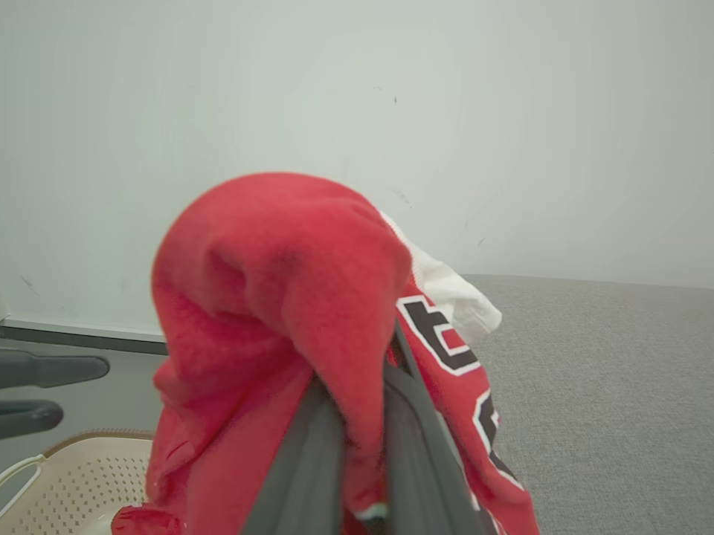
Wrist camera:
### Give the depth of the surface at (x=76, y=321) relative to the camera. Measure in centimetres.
89.1 cm

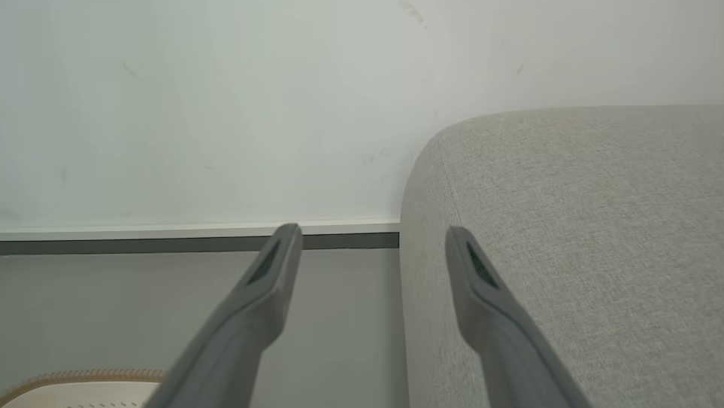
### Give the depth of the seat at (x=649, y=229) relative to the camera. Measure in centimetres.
22.5 cm

